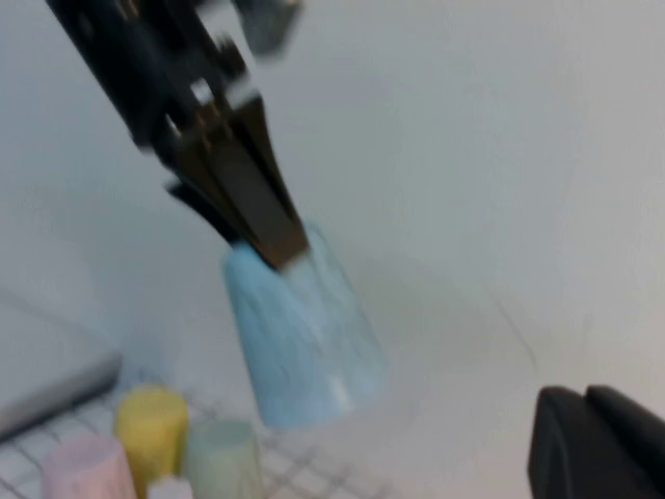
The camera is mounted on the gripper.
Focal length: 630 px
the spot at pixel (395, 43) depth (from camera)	528 mm
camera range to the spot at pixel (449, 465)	661 mm
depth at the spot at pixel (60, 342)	846 mm
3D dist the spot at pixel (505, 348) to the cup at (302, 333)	321 mm
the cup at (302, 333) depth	329 mm
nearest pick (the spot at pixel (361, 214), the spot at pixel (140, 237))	the spot at pixel (361, 214)
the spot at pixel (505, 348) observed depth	592 mm
